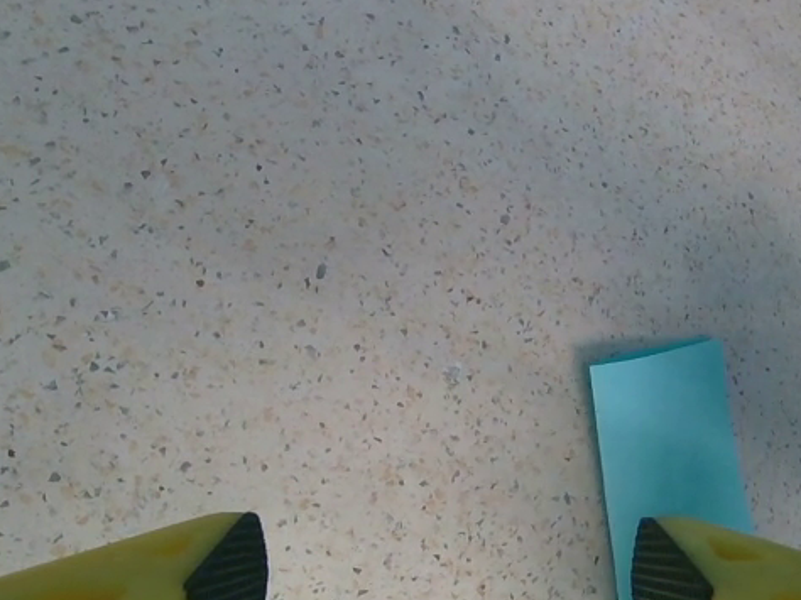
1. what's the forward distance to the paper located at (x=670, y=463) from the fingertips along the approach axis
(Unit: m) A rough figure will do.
0.17 metres from the fingertips.
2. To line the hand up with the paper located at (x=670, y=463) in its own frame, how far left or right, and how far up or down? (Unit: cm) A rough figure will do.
Move 10 centimetres right and 12 centimetres down.
